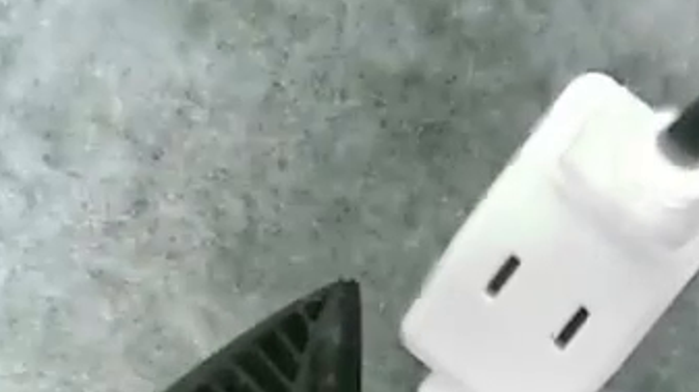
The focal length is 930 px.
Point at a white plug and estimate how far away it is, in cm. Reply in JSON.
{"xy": [594, 227], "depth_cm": 11.8}
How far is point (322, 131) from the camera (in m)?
0.157
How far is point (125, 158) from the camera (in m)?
0.163
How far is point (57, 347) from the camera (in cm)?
16.7
